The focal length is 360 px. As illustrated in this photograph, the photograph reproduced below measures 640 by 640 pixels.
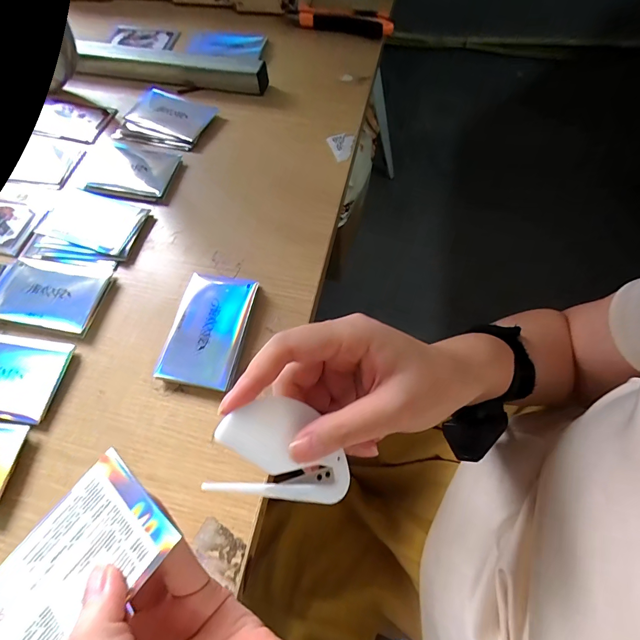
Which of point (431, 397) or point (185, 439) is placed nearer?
point (431, 397)

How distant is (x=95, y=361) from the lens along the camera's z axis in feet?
0.964

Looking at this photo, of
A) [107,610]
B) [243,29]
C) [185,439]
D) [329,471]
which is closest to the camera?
[107,610]

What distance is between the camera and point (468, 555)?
29.8 centimetres

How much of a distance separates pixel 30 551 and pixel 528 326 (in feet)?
1.229

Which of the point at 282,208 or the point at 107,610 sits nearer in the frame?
the point at 107,610

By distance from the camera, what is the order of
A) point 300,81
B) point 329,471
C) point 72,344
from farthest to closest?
point 300,81, point 72,344, point 329,471

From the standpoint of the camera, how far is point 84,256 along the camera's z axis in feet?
1.085

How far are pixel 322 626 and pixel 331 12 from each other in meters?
0.722

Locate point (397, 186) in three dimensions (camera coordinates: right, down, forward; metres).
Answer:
(0.308, -0.534, 1.431)

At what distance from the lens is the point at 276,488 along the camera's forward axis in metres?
0.171

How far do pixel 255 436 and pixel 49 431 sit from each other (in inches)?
7.88

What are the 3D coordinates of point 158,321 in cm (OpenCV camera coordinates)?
(-13.7, 0.1, 30.5)

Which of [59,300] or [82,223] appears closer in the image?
[59,300]

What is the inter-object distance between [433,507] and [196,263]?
32.0 centimetres

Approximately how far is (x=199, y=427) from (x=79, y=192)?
0.922 feet

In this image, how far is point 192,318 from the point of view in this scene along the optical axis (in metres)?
0.294

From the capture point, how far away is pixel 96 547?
0.519ft

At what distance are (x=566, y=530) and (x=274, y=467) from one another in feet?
0.643

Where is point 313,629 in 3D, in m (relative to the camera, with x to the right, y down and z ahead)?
(-0.006, 0.300, 0.348)

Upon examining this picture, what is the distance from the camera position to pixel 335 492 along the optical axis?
181 millimetres

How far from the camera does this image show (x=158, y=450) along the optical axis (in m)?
0.261

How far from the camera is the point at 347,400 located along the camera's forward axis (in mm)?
220
